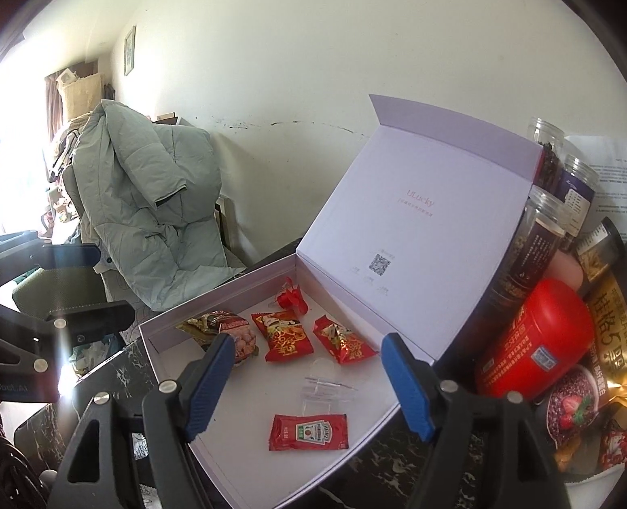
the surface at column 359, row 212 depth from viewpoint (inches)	11.8
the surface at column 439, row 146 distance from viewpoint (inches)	10.3
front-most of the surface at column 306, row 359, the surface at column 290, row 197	surface at column 306, row 359
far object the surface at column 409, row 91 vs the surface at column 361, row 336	surface at column 409, row 91
